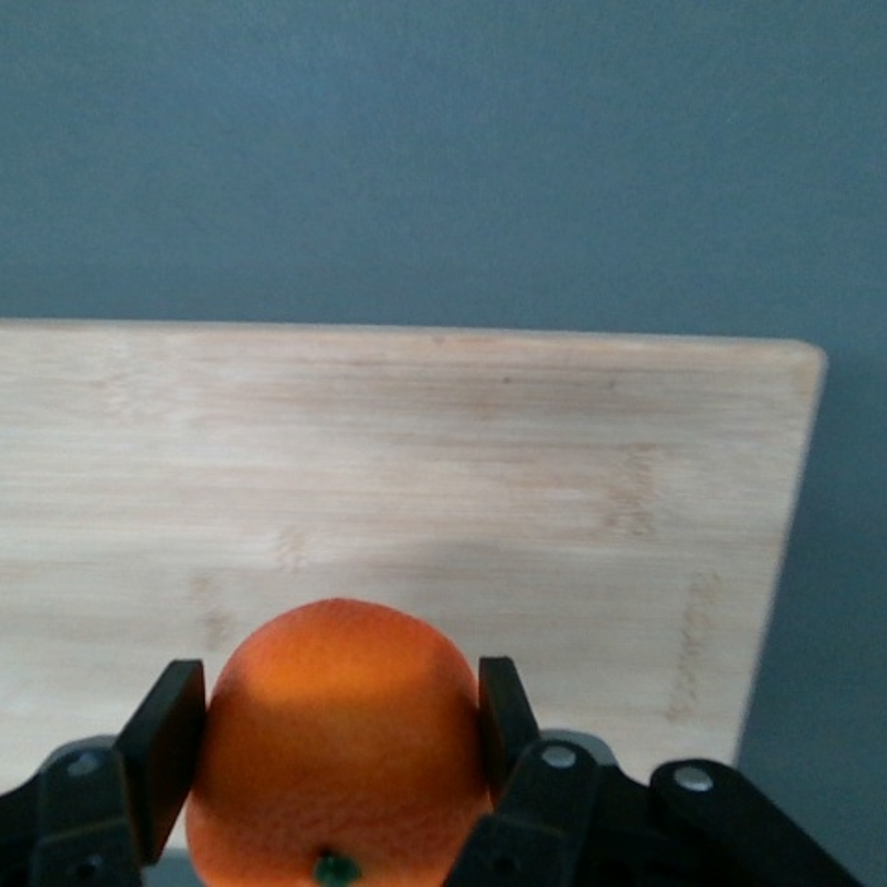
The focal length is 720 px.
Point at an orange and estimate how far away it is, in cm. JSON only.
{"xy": [339, 777], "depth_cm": 13.0}
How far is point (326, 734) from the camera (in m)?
0.133
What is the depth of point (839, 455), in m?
0.259
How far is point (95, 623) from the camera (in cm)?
28.6
